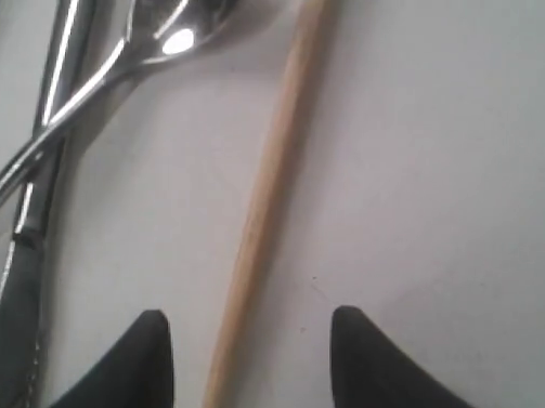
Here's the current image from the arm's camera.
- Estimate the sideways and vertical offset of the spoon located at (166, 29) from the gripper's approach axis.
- 2.0 centimetres left, 7.5 centimetres up
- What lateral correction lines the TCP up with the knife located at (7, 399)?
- 7.1 centimetres left
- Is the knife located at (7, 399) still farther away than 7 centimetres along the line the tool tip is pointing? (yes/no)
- no
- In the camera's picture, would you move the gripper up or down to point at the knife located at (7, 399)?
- down
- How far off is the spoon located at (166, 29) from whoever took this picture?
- around 15.1 centimetres
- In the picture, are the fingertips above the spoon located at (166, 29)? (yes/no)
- no
